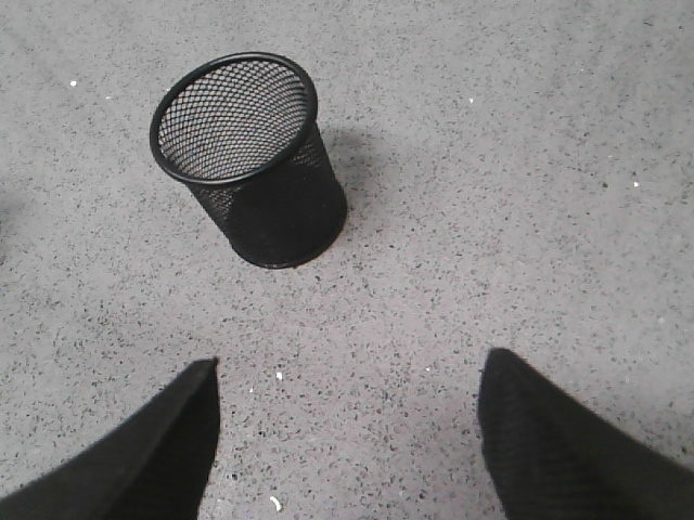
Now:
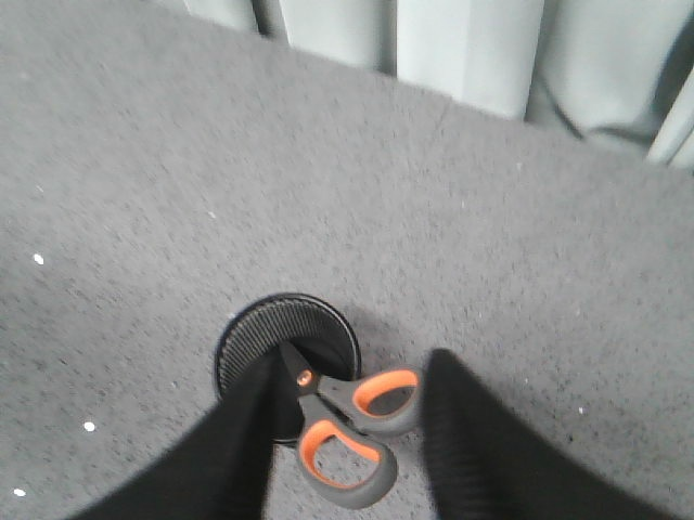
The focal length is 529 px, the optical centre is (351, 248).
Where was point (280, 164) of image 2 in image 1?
[235, 31]
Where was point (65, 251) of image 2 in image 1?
[28, 154]
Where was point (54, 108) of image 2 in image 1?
[10, 46]
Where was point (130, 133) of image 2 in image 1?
[84, 45]
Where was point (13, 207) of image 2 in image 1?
out of view
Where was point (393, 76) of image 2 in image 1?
out of view
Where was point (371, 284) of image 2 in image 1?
[347, 105]
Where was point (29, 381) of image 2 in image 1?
out of view
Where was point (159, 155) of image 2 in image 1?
[114, 55]
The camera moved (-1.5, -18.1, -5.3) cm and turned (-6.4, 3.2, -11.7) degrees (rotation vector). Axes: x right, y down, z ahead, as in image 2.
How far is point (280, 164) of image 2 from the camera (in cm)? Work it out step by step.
In image 1: (235, 31)
Lens distortion: small
Corrected for the turn = (235, 31) rotated by (6.4, -3.2, 11.7) degrees = (252, -68)
Shift in y = -68 − 164 = -232 px
Pixels from centre = -68 − 248 = -316 px
Depth = (focal length × move down − pixels from centre × move ahead) ÷ shift = (529 × (-18.1) − (-316) × (-5.3)) ÷ (-232) = (-9574.9 − 1674.8) ÷ (-232) = -11249.7 ÷ (-232) = 48.5 cm
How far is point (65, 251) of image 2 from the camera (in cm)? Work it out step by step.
In image 1: (28, 154)
Lens distortion: small
Corrected for the turn = (28, 154) rotated by (6.4, -3.2, 11.7) degrees = (8, 15)
Shift in y = 15 − 251 = -236 px
Pixels from centre = 15 − 248 = -233 px
Depth = (focal length × move down − pixels from centre × move ahead) ÷ shift = (529 × (-18.1) − (-233) × (-5.3)) ÷ (-236) = (-9574.9 − 1234.9) ÷ (-236) = -10809.8 ÷ (-236) = 45.8 cm
